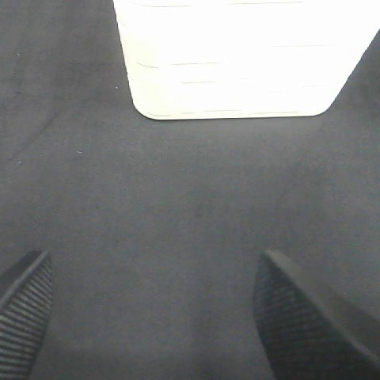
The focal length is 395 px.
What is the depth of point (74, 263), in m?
0.341
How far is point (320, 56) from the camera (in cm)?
34.7
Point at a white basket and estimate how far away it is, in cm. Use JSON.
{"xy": [249, 55], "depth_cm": 34.4}
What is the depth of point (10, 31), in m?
0.512
